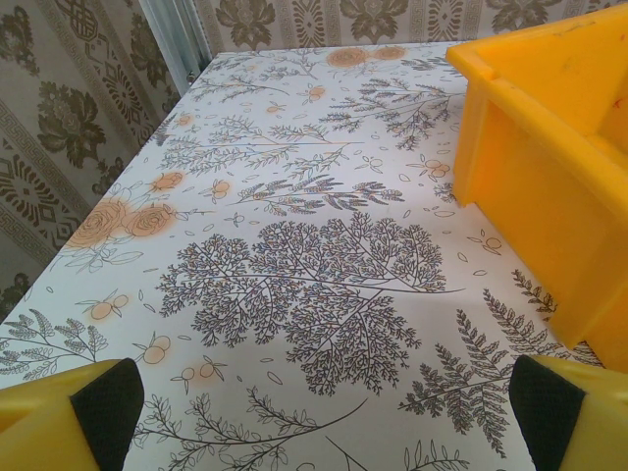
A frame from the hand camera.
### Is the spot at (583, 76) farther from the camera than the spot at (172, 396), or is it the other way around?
The spot at (583, 76).

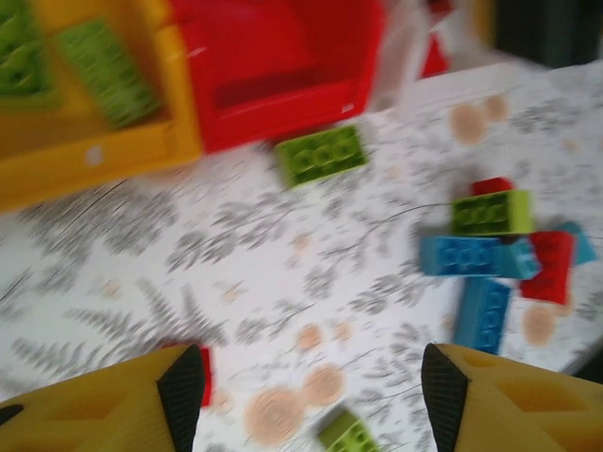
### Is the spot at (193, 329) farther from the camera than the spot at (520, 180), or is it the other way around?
The spot at (520, 180).

